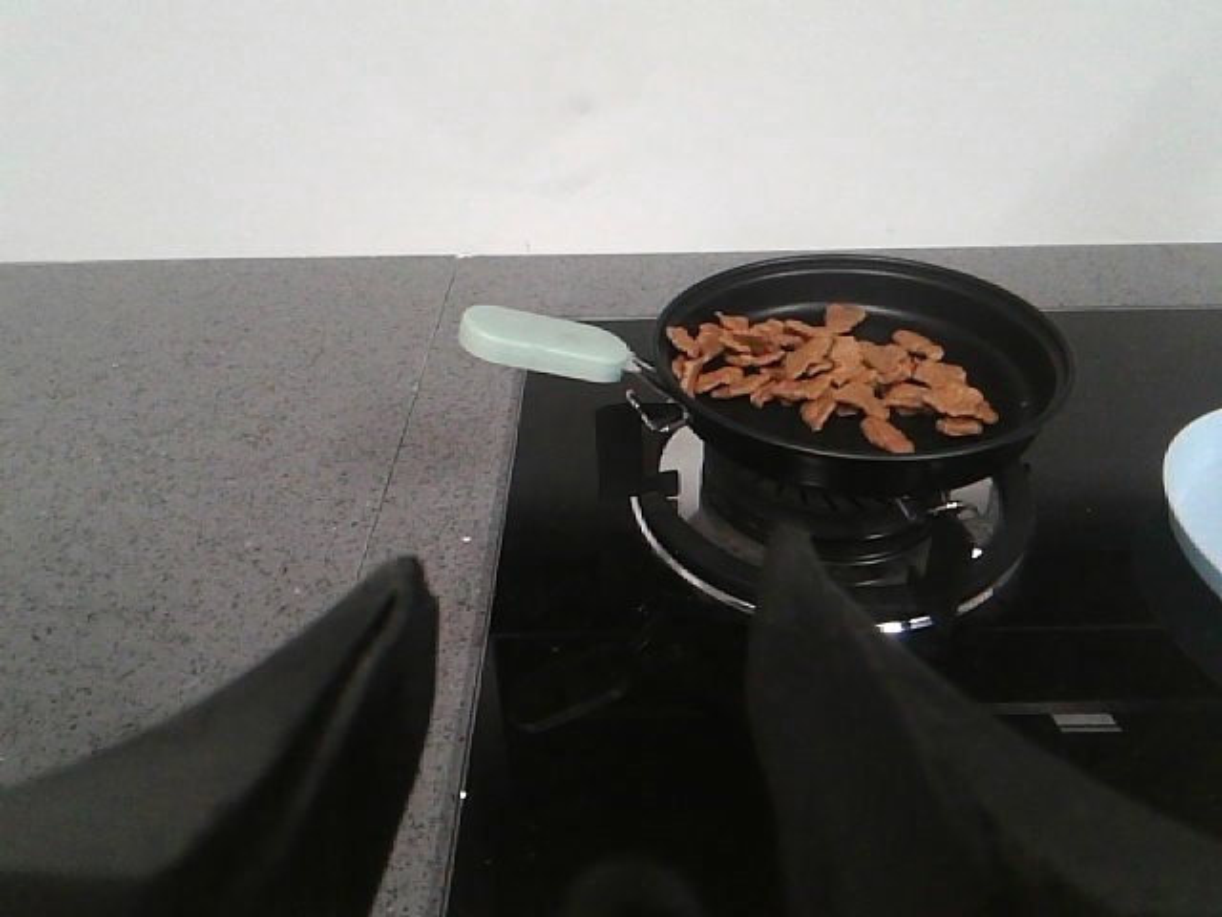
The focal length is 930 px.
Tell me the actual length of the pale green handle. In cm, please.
around 6.4 centimeters
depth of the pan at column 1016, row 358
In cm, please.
It's 40.3 centimeters away.
